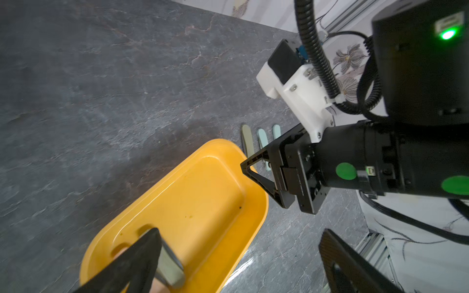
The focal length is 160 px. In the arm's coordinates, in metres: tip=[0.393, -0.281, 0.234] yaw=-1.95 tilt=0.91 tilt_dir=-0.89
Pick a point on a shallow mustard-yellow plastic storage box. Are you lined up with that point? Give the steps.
Shallow mustard-yellow plastic storage box: pixel (206, 206)
Where the gripper would land, going straight down: (168, 211)
Error right in the image ~ 0.065 m
Error up in the image ~ 0.004 m
Image right, in the arm's axes = (cos(yaw), sin(yaw)) = (cos(-1.95), sin(-1.95)) = (-0.370, -0.929)
Image up, in the arm's axes = (-sin(yaw), cos(yaw)) = (0.929, -0.370)
Move = error right * image right + error up * image up = 0.065 * (-0.370, -0.929) + 0.004 * (0.929, -0.370) = (-0.020, -0.062) m
Target = tip + move = (0.393, -0.281) + (-0.020, -0.062) = (0.373, -0.343) m
Length of the move = sqrt((-0.020)**2 + (-0.062)**2) = 0.065 m
Lined up (within 0.02 m)? 0.065 >= 0.02, so no
